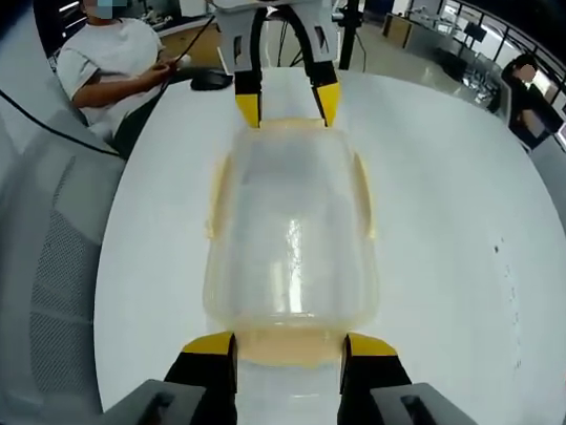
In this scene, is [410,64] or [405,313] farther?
[410,64]

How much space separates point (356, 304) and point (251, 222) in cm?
13.0

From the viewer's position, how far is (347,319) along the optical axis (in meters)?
0.18

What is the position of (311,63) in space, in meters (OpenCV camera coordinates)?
(0.023, -0.129, 0.158)

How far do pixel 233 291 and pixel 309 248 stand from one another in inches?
3.01

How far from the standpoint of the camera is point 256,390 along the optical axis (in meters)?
0.15

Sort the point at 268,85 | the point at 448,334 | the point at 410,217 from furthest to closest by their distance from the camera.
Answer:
the point at 268,85, the point at 410,217, the point at 448,334

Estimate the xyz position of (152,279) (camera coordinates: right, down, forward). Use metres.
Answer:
(-0.146, 0.073, 0.209)

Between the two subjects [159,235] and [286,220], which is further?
[159,235]

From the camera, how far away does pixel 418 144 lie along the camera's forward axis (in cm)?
32.4

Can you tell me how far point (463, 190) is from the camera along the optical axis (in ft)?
0.91

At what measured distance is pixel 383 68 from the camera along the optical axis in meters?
2.19

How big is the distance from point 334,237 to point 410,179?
17.4 centimetres

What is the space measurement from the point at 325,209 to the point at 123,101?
81.7 centimetres

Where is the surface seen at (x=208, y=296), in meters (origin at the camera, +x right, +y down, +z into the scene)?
(-0.075, 0.083, 0.202)

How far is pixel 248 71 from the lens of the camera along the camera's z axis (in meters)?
0.16

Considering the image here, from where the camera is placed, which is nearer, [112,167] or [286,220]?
[286,220]

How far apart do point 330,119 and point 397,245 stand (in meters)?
0.16

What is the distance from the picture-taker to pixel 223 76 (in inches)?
15.77

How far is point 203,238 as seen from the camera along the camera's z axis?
0.23 metres

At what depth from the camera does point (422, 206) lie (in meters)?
0.26

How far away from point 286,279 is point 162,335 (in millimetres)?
146

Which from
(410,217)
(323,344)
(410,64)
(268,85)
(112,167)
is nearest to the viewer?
(323,344)
